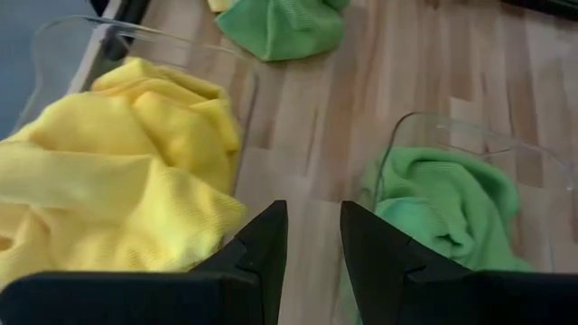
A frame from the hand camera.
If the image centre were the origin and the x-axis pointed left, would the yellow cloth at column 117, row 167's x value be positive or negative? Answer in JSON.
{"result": "positive"}

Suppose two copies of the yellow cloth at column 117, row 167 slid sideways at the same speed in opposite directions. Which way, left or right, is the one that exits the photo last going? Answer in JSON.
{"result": "right"}

